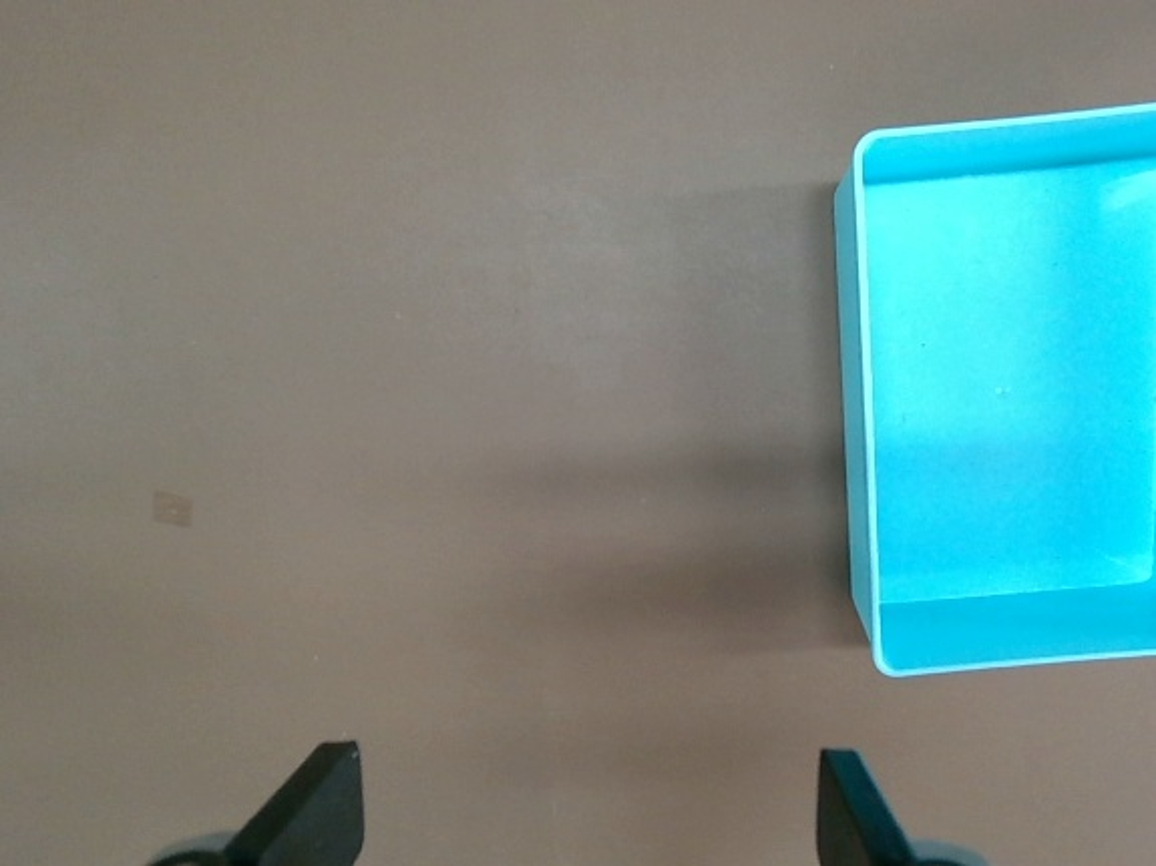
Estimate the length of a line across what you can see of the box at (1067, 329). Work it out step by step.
Actual size ≈ 32.3 cm
Edges: (1058, 114), (1083, 658)
Size in the image = sqrt((1083 - 1058)^2 + (658 - 114)^2) = 545 px
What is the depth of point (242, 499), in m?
0.570
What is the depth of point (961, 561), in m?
0.568
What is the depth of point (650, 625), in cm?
58.1
